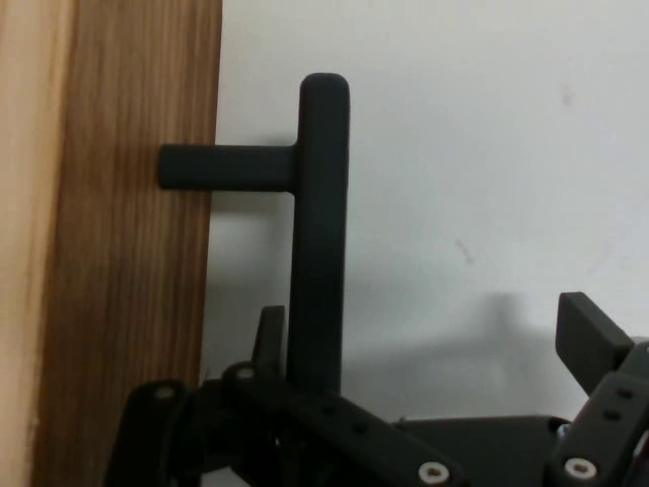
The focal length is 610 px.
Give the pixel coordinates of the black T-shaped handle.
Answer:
(322, 233)

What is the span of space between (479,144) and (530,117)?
2.1 cm

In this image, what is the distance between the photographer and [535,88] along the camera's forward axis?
0.717ft

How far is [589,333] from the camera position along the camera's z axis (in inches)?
6.21

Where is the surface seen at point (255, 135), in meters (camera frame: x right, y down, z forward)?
(-0.025, -0.039, 0.221)

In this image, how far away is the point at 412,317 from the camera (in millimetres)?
210

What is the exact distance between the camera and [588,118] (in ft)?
0.709

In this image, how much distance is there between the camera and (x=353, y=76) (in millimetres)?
222

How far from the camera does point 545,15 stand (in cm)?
22.2

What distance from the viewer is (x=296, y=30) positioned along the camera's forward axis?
227mm

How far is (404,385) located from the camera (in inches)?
8.18

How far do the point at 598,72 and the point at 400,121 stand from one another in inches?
2.82

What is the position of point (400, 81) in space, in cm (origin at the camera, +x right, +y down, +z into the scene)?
(2.7, -5.8, 22.1)

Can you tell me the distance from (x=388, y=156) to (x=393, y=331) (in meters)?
0.062

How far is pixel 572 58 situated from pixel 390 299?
10.7cm
